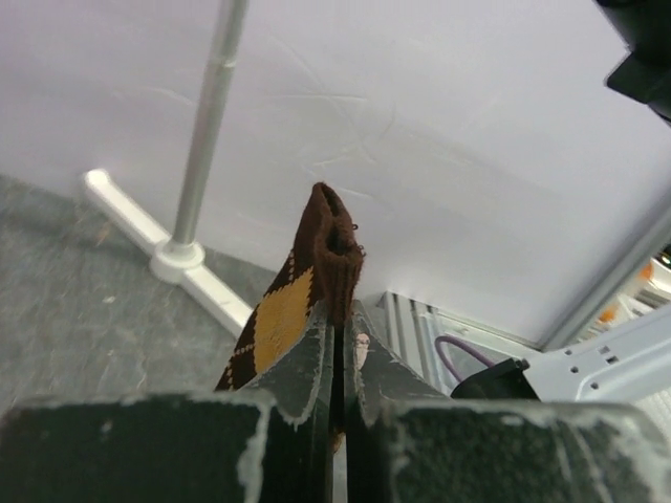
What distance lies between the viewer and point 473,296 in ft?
2.310

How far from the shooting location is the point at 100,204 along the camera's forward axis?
0.579 metres

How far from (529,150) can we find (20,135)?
0.648 m

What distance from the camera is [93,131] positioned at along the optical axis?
0.573m

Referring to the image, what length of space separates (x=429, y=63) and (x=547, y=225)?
0.948ft

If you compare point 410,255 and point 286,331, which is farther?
point 410,255

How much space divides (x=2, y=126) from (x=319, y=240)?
61.5cm

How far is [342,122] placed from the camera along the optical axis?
565 millimetres

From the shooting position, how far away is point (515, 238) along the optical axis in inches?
25.56

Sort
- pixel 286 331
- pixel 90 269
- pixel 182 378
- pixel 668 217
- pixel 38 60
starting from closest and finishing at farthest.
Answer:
pixel 286 331, pixel 182 378, pixel 90 269, pixel 38 60, pixel 668 217

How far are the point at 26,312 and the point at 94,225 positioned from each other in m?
0.162

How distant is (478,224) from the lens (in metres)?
0.639

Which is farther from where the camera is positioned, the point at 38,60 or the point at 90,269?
the point at 38,60

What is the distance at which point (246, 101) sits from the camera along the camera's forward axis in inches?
21.74

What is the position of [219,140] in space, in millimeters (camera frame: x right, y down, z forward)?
(-146, -140, 577)

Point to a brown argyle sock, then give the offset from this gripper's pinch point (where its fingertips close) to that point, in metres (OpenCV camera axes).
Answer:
(312, 281), offset (-0.009, -0.010, -0.007)

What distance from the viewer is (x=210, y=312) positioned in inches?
20.19

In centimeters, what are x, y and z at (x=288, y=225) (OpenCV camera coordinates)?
(-6.5, -3.6, 64.0)
